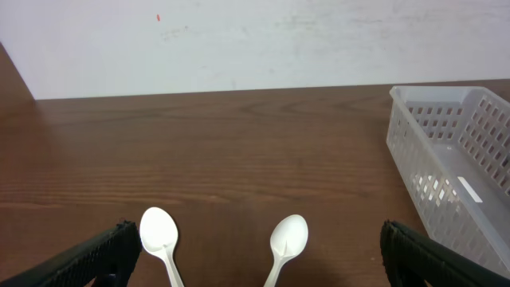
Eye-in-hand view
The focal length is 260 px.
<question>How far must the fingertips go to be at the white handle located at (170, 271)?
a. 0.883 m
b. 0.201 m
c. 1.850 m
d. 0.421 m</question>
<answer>b.</answer>
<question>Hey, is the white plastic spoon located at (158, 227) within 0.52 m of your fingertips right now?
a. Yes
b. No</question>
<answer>a.</answer>
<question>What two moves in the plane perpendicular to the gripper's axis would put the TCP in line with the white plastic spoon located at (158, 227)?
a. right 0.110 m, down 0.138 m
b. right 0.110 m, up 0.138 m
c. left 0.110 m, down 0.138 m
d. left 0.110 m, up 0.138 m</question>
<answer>c.</answer>
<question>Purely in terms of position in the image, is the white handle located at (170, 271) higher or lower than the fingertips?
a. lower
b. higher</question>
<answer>a.</answer>
